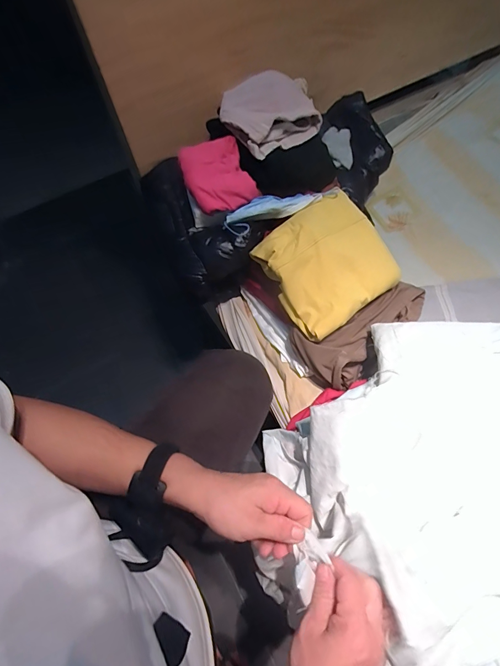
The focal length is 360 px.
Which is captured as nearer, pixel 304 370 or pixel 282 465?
pixel 282 465

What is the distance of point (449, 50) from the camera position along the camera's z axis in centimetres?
91.6

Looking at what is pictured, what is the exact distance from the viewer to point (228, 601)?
2.490 ft

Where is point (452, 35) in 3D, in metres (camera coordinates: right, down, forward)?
(0.502, -0.738, 0.881)

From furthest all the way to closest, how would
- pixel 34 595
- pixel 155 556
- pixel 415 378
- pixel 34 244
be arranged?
pixel 34 244
pixel 415 378
pixel 155 556
pixel 34 595

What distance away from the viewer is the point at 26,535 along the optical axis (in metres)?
0.215

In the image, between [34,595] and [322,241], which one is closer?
[34,595]

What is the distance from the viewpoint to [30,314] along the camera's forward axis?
58.16 inches

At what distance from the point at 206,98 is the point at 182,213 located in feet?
0.859

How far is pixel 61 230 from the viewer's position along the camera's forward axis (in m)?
1.362

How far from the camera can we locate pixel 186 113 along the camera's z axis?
719mm

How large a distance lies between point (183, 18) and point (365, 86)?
45.3cm

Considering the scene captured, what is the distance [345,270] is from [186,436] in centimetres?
35.2

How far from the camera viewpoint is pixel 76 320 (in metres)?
1.616

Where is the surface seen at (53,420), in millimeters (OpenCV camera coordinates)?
(-204, 91, 369)

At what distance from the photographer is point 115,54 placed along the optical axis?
0.569 m

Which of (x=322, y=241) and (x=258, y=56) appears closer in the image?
(x=322, y=241)

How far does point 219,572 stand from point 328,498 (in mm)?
508

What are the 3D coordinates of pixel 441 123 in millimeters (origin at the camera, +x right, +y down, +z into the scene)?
(529, -579, 984)

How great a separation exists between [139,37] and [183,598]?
2.530 feet

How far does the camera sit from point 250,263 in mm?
606

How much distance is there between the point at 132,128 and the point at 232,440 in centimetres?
59.9

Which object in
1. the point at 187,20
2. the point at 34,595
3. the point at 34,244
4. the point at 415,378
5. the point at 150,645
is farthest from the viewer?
the point at 34,244
